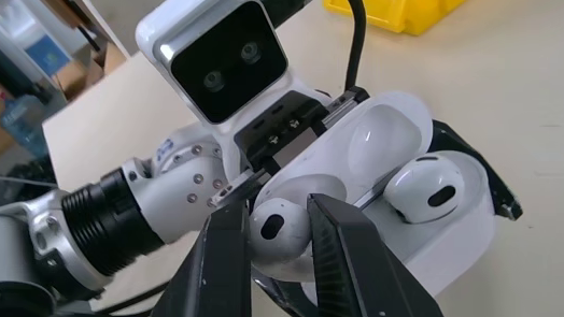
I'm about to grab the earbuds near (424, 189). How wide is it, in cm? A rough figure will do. About 2 centimeters.
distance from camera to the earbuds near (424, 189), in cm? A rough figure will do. About 11 centimeters.
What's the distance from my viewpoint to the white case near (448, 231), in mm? About 112 millimeters.
